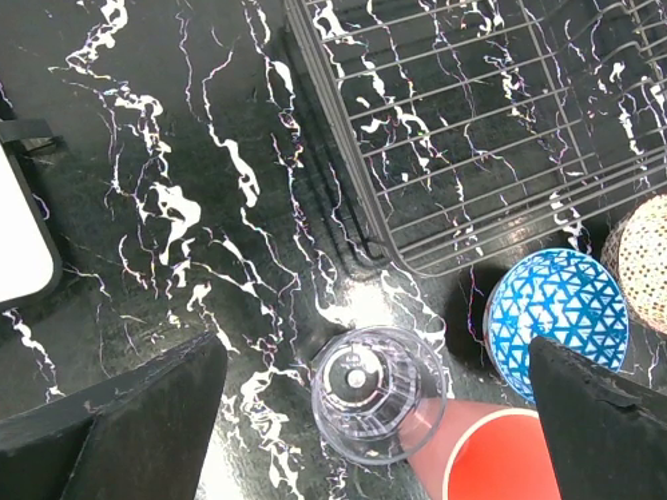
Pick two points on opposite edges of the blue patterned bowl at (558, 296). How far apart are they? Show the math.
Real size ≈ 10.8 cm
Opposite edges: (487, 345), (620, 294)
Size in the image = √((620 − 487)² + (345 − 294)²) = 142 px
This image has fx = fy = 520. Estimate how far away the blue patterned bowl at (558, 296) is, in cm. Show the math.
Depth = focal length × real size ÷ size in the image = 520 × 10.8 ÷ 142 = 39.5 cm
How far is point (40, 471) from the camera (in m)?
0.067
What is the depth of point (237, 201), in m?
0.385
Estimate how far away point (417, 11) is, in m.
0.432
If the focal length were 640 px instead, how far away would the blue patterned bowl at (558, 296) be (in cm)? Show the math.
Depth = focal length × real size ÷ size in the image = 640 × 10.8 ÷ 142 = 48.7 cm
